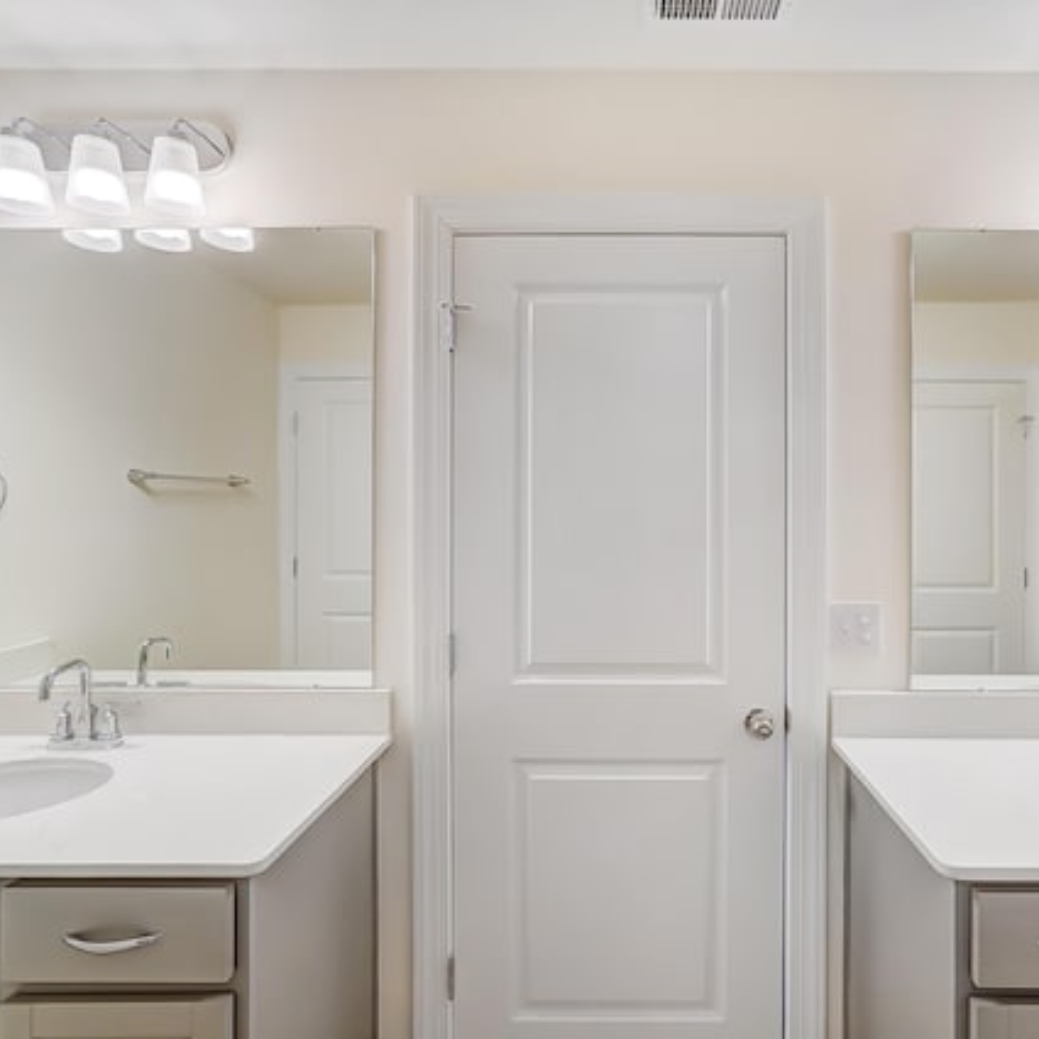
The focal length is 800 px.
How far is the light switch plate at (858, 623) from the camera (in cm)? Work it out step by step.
Edge pixels: (829, 626), (880, 626)
True size ~ 11.6 cm
Size in the image = 880 - 829 = 51 px
Distance = focal length * true size / size in the image = 800 * 11.6 / 51 = 182.0 cm
